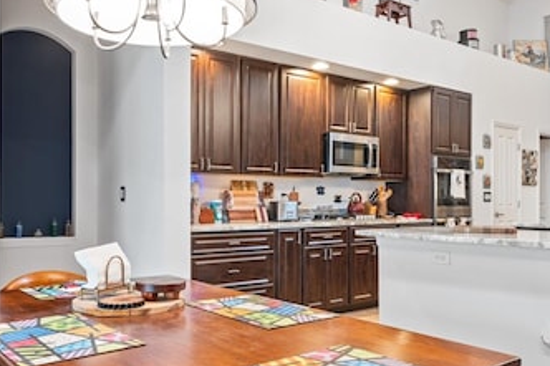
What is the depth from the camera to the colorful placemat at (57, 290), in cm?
223.0
